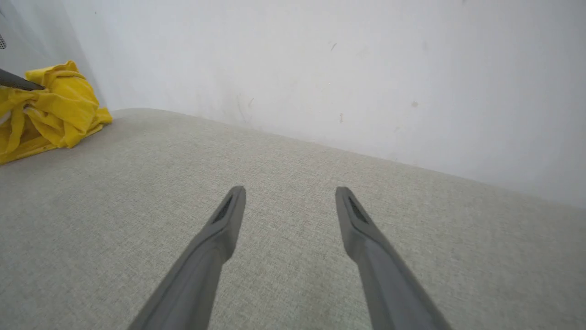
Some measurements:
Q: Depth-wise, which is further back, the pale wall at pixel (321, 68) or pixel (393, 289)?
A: The pale wall at pixel (321, 68).
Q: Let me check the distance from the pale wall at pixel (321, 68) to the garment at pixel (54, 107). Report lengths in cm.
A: 42.2 centimeters.
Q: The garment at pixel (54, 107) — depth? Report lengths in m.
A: 0.300 meters.
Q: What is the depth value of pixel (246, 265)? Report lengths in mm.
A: 158 millimeters.
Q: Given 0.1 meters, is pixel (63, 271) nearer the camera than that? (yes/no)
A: No.
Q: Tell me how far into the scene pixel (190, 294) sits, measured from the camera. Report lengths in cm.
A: 6.2 centimeters.
